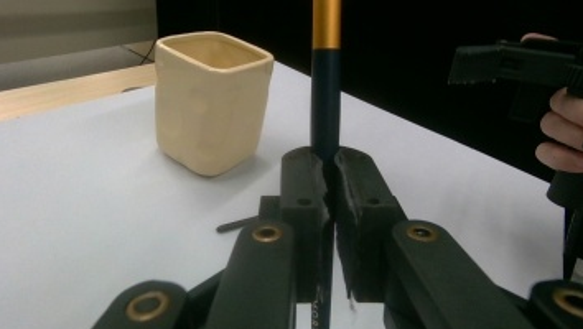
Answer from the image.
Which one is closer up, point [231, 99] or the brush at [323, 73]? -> The brush at [323, 73].
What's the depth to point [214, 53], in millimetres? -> 349mm.
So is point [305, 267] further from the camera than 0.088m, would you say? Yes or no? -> No.
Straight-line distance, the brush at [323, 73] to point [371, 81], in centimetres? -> 91.2cm.
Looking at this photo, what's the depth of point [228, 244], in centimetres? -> 27.7cm.
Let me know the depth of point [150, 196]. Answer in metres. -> 0.300m.
